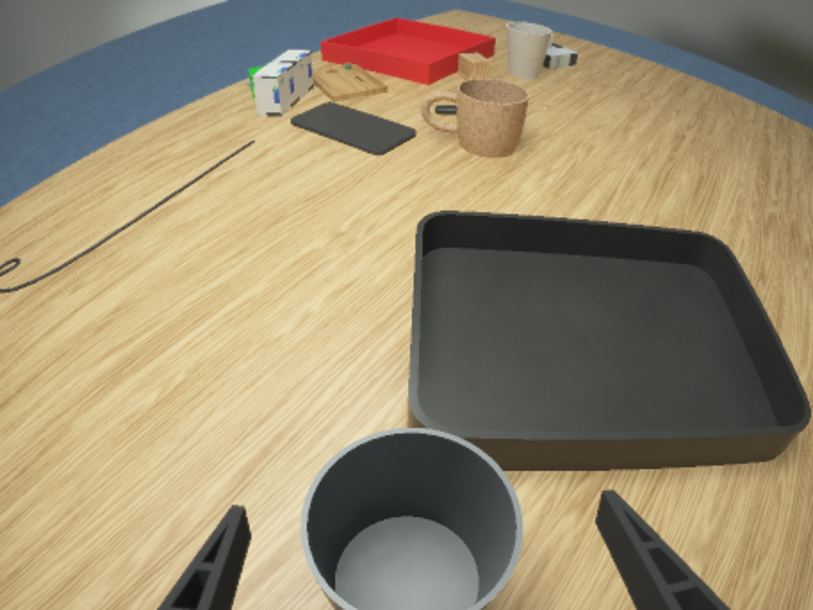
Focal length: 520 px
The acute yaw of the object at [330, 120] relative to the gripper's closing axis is 41°.
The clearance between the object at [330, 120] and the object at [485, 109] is 2.1 cm.
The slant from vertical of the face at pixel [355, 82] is 88°.
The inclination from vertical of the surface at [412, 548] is 90°.
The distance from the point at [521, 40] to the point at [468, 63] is 9.7 cm.
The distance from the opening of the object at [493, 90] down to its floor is 6.4 cm.
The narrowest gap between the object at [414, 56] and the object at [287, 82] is 10.7 cm.
